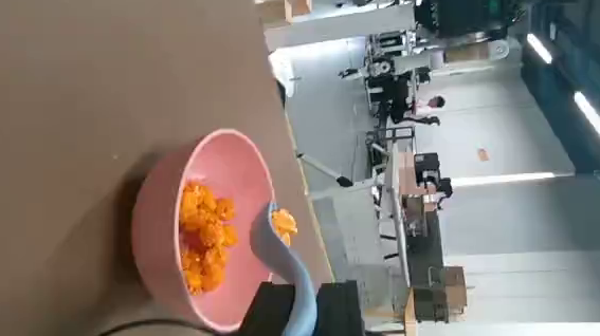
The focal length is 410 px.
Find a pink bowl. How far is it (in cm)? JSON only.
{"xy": [223, 161], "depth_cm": 31.9}
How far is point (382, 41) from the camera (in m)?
7.843
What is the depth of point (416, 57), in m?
2.084
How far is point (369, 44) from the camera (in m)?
7.595
